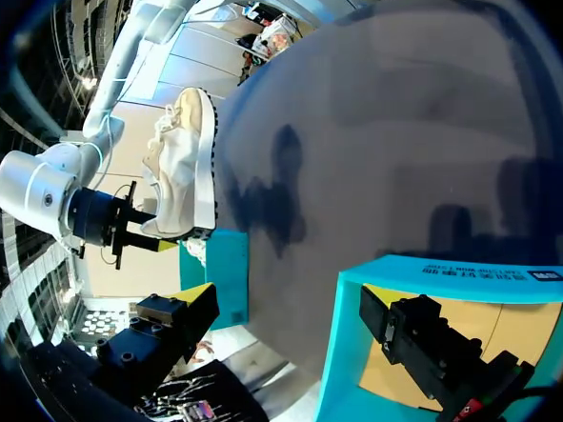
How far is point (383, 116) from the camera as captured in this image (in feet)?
0.984

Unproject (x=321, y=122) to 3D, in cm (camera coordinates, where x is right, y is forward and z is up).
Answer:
(8.8, 41.1, 19.7)

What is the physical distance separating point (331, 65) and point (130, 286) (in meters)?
2.968

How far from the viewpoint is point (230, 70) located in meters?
2.266

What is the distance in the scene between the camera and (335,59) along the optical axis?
14.97 inches

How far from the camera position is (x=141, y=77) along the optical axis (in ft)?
4.163

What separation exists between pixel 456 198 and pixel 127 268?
114.87 inches

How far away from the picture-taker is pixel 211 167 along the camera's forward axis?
29.6 centimetres

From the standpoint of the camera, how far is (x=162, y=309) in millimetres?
65

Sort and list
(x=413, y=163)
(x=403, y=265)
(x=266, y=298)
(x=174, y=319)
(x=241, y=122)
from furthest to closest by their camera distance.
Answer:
(x=241, y=122)
(x=266, y=298)
(x=413, y=163)
(x=403, y=265)
(x=174, y=319)

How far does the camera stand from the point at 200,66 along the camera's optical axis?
1.970 metres

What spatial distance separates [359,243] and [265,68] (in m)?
0.696

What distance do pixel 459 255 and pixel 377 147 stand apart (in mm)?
226

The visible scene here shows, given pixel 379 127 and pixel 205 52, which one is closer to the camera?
pixel 379 127

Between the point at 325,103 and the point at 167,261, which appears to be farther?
the point at 167,261

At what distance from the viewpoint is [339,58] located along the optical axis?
1.221ft

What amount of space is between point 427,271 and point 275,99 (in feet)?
1.926

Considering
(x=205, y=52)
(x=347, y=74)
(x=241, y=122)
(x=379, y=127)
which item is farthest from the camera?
(x=205, y=52)

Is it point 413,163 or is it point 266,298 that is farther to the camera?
point 266,298

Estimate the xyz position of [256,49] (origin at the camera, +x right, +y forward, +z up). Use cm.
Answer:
(-34.5, 197.8, 210.2)

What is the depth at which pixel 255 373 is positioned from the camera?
0.611 m

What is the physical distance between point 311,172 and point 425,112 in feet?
0.868

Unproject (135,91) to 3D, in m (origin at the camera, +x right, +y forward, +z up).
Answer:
(-1.448, 1.325, 1.166)
